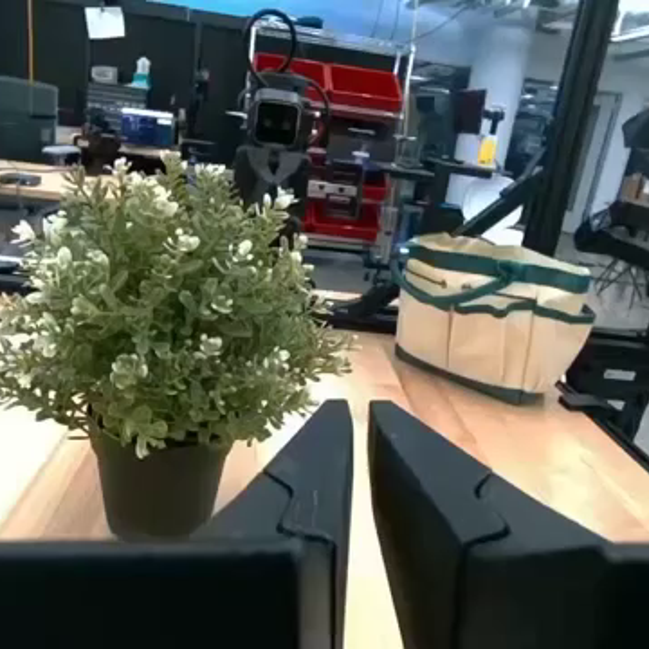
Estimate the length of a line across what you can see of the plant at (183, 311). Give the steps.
Real size ≈ 17.2 cm
Opposite edges: (27, 254), (341, 370)
Apparent size = √((341 − 27)² + (370 − 254)²) = 335 px
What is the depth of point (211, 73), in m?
4.234
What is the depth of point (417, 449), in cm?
8.2
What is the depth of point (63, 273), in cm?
25.0
